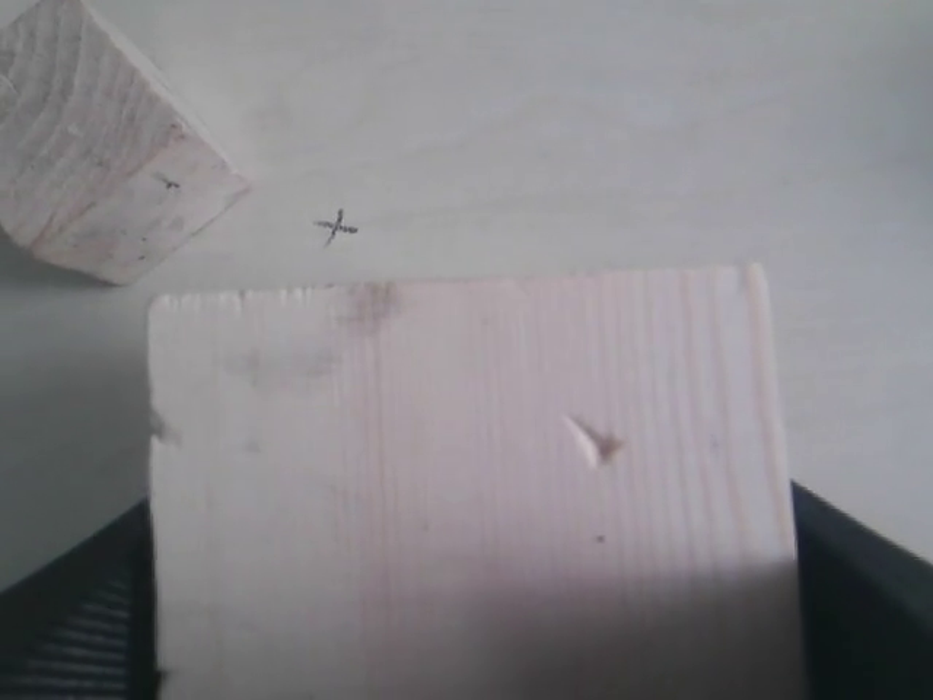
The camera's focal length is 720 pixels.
How far must the end effector move forward until its tips are level with the small pen cross near (338, 226), in inches? Reply in plain English.

The small pen cross near (338, 226) lies ahead of the gripper tips, along the gripper axis, by 2.9 inches.

Which way is the smaller cube near (101, 145), left or right of the gripper jaws? Reply in plain English.

With respect to the fingers, the smaller cube near (101, 145) is located on the left.

In image terms, is the small pen cross near (338, 226) left of the end effector?

yep

how far till the fingertips are even with the smaller cube near (101, 145)
Report lengths in inches. Reply in plain English.

The axial distance from the jaws to the smaller cube near (101, 145) is 1.6 inches.

